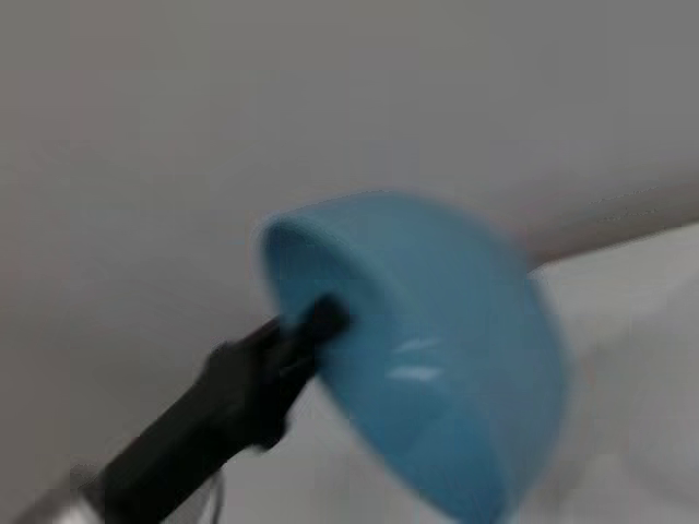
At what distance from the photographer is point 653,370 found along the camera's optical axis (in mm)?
405

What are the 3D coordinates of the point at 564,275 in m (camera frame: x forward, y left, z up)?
(0.515, -0.161, -0.009)

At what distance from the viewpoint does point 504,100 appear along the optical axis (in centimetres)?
44.6

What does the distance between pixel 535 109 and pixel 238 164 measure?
26.9 centimetres

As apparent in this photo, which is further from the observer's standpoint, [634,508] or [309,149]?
[309,149]

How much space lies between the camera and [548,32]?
40.1cm

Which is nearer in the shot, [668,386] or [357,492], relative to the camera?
[668,386]

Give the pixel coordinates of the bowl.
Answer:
(436, 359)

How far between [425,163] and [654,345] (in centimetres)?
20.5

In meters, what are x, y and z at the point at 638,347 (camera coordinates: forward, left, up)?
(0.423, -0.179, -0.053)

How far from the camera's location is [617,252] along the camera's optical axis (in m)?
0.483

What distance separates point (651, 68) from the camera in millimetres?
403

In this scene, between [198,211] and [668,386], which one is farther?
[198,211]

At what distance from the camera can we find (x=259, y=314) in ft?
2.733

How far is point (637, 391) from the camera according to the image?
16.01 inches

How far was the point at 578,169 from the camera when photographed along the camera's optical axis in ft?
1.539

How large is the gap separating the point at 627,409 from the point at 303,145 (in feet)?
1.002

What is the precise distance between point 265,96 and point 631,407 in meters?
0.335
